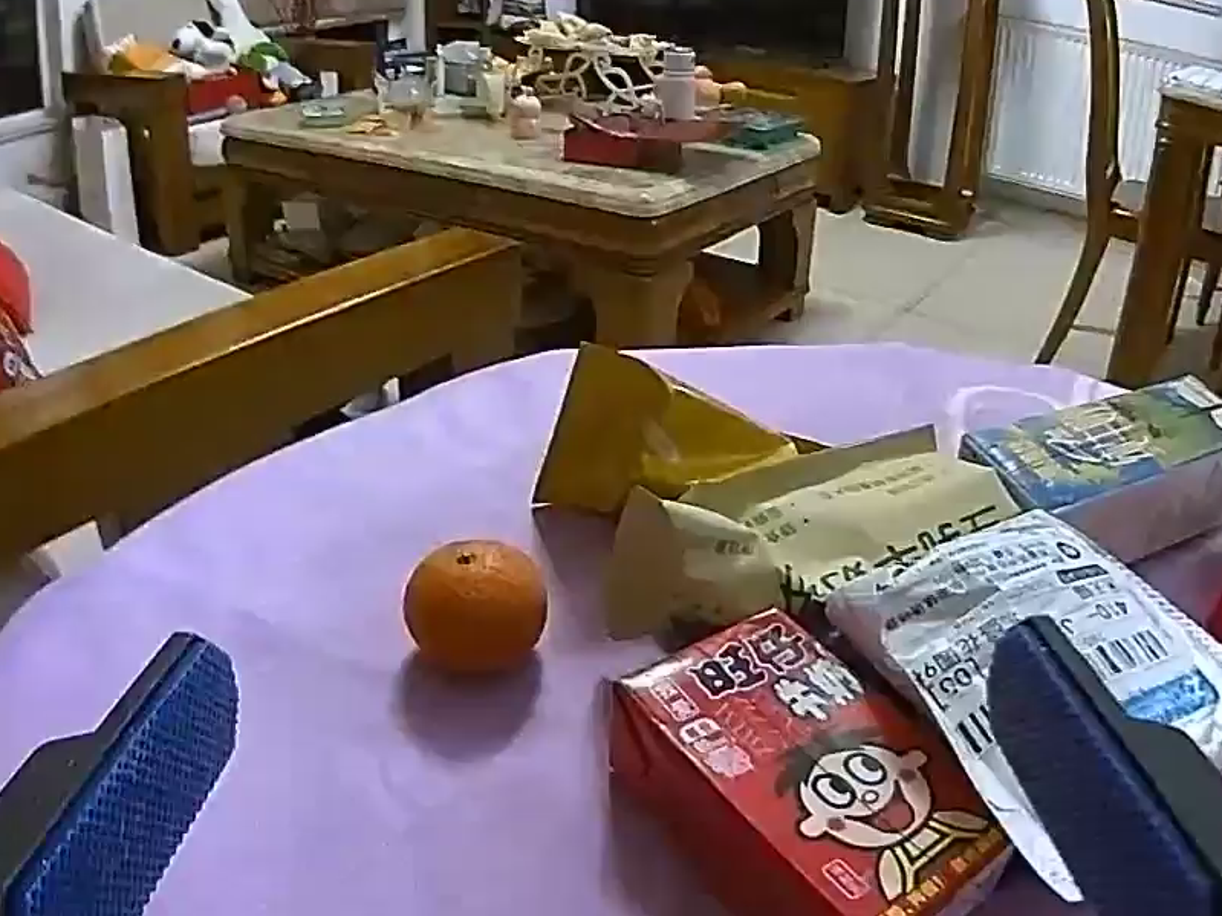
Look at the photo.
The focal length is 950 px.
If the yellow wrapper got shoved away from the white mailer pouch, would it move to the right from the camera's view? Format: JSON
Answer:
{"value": "no"}
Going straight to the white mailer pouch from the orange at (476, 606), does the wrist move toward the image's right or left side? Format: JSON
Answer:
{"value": "right"}
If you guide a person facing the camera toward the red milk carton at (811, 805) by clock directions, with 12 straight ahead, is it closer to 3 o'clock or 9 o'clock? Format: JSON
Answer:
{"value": "9 o'clock"}
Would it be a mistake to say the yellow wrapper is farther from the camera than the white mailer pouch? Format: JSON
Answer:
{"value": "no"}
